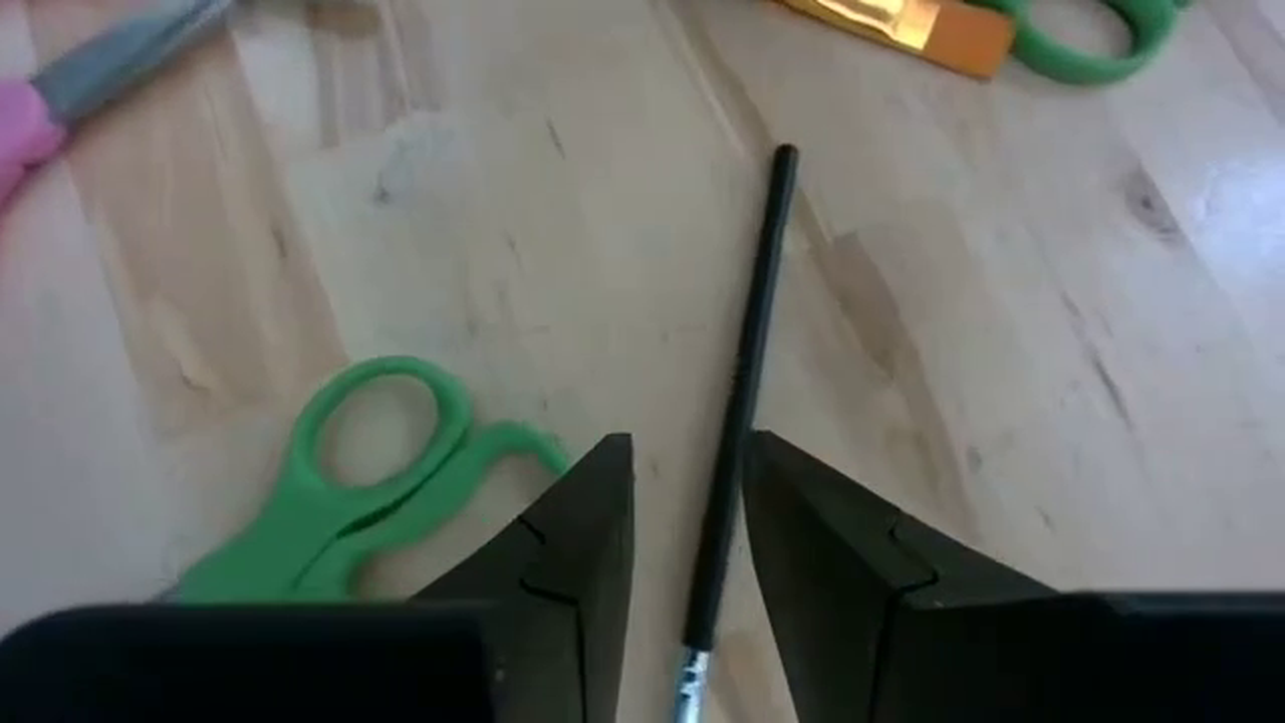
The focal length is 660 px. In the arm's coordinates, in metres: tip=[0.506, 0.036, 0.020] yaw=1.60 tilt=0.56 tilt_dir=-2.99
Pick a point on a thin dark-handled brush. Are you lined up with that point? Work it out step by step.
Thin dark-handled brush: pixel (747, 344)
Where the gripper would land: (697, 478)
Error right in the picture ≈ 0.011 m
Error up in the picture ≈ 0.027 m
Picture right, in the arm's axes = (cos(yaw), sin(yaw)) = (cos(1.60), sin(1.60)) = (-0.029, 1.000)
Picture up, in the arm's axes = (-sin(yaw), cos(yaw)) = (-1.000, -0.029)
Move = error right × picture right + error up × picture up = 0.011 × (-0.029, 1.000) + 0.027 × (-1.000, -0.029) = (-0.027, 0.010) m
New position = tip + move = (0.506, 0.036) + (-0.027, 0.010) = (0.479, 0.046) m
Distance to move = √((-0.027)² + 0.010²) = 0.029 m
Lined up (within 0.02 m)? 0.029 ≥ 0.02, so no
